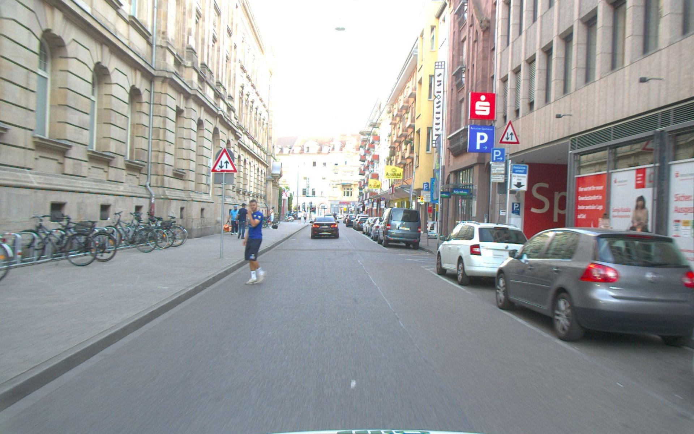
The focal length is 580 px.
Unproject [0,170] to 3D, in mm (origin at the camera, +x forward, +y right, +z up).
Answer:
(13019, -7850, 907)

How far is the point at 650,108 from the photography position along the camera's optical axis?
14396mm

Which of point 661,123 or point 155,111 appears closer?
point 661,123

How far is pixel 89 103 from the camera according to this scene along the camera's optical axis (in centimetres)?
1792

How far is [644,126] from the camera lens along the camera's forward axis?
1486 centimetres

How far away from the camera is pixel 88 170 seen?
18.1m

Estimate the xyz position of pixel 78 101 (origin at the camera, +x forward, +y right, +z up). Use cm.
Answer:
(1719, -806, 313)

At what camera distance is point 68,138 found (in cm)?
1657

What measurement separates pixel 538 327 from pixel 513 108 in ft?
61.3

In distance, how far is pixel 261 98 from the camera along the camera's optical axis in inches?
2417

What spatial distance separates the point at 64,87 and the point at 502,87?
61.3 ft

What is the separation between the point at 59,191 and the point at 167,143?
9.24 meters

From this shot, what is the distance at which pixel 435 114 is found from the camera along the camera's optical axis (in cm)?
4027

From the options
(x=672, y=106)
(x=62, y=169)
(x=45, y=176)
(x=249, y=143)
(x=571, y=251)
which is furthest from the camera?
(x=249, y=143)

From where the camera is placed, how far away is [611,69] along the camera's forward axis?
1705 cm

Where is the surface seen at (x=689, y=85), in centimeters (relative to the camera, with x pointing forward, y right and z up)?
(1284, 742, 267)

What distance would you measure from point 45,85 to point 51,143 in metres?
1.89

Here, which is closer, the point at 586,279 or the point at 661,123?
the point at 586,279

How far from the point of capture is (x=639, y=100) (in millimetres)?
14890

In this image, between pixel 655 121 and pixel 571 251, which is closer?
pixel 571 251

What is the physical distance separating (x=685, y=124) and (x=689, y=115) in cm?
31

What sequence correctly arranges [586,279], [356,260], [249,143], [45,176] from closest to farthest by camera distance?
[586,279] < [45,176] < [356,260] < [249,143]

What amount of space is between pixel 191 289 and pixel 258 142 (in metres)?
50.0
